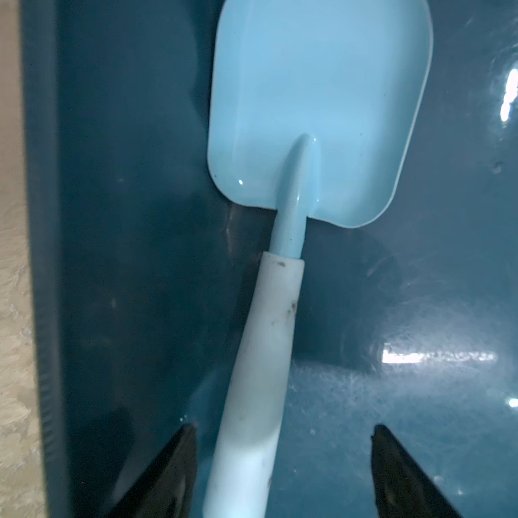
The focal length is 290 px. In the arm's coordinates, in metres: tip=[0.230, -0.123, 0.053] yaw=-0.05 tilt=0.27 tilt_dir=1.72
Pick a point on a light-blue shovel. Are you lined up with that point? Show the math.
Light-blue shovel: pixel (317, 112)
Spot straight below the gripper: (290, 394)
Offset right in the image ≈ 0.008 m
Offset up in the image ≈ 0.094 m
Image right, in the arm's axes = (cos(yaw), sin(yaw)) = (cos(-0.05), sin(-0.05)) = (0.999, -0.050)
Image up, in the arm's axes = (-sin(yaw), cos(yaw)) = (0.050, 0.999)
Move = offset right × image right + offset up × image up = 0.008 × (0.999, -0.050) + 0.094 × (0.050, 0.999) = (0.013, 0.094) m
Target = tip + move = (0.230, -0.123) + (0.013, 0.094) = (0.243, -0.029) m
Distance to move = √(0.013² + 0.094²) = 0.095 m
Lined up (within 0.02 m)? 0.095 ≥ 0.02, so no
